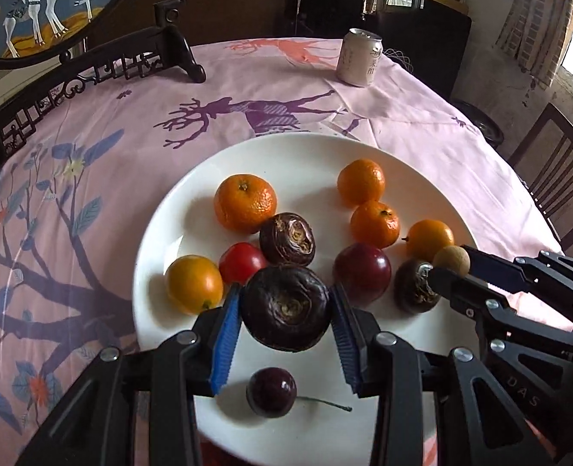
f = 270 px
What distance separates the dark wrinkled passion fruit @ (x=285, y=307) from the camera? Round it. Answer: 0.11 metres
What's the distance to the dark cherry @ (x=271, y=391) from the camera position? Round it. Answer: 0.12 metres
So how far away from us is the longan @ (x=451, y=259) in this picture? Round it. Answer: 0.14 metres
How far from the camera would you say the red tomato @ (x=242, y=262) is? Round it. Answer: 0.16 metres
